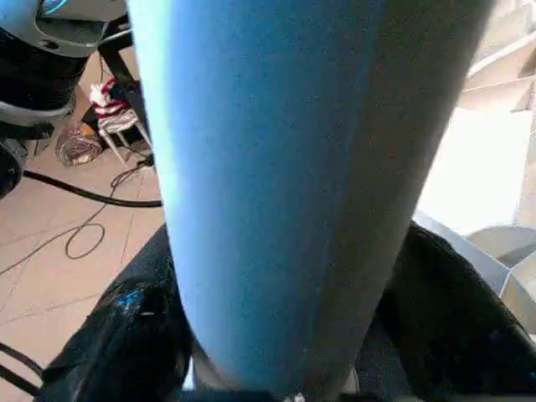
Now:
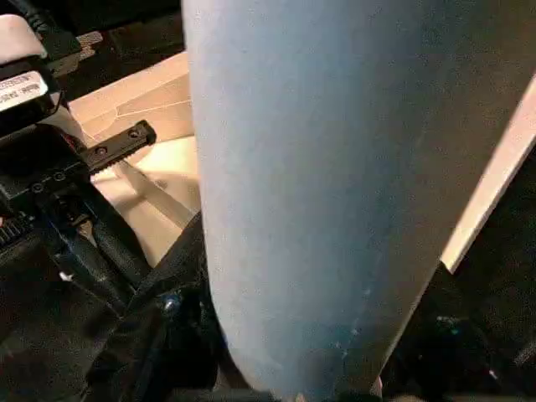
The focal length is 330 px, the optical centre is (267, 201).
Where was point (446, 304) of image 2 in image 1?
on the gripper
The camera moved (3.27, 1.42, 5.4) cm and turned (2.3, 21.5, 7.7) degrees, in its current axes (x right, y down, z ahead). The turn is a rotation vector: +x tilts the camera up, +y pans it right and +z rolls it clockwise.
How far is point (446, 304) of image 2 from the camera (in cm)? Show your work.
Match in image 1: it moves with the camera, so can't triangulate
Estimated depth ≈ 7.0 cm
